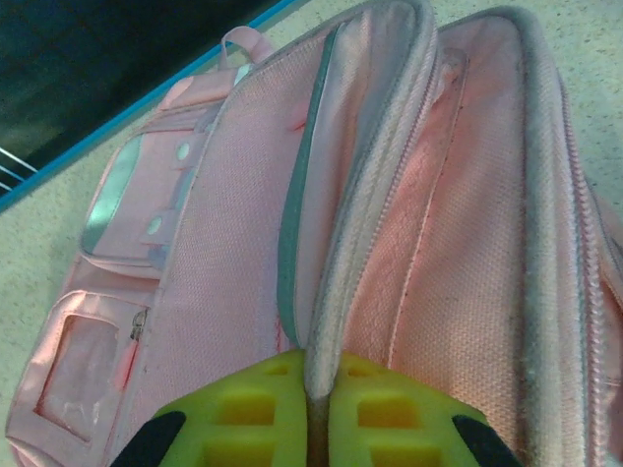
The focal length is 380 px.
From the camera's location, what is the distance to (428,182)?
101 mm

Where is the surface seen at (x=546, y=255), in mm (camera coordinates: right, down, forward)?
(47, 4, 76)

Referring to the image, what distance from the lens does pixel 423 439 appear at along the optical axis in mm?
57

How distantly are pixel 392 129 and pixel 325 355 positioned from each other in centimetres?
5.0

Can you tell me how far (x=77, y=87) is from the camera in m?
0.412

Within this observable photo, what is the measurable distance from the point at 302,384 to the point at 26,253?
1.435 feet

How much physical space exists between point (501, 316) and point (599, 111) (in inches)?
13.06

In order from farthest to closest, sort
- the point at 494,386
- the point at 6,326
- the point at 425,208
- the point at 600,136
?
the point at 6,326 → the point at 600,136 → the point at 425,208 → the point at 494,386

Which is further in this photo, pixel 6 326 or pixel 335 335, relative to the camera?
pixel 6 326

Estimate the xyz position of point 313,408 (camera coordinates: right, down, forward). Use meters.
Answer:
(0.000, 0.033, 0.071)

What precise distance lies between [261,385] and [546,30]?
0.423 meters

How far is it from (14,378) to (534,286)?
0.431m

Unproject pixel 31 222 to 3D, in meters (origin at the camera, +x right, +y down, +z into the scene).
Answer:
(-0.301, -0.012, 0.409)

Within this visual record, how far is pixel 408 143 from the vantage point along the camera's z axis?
0.086 metres

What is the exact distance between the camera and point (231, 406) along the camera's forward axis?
0.227 ft

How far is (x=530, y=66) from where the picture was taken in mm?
93

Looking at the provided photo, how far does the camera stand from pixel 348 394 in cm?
6.9

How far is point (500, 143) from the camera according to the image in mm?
92

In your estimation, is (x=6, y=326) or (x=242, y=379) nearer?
(x=242, y=379)

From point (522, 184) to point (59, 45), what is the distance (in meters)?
0.451

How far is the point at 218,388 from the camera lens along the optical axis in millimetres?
71

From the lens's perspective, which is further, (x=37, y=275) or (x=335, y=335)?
(x=37, y=275)

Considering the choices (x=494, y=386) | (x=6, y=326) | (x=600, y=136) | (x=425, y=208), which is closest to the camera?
(x=494, y=386)
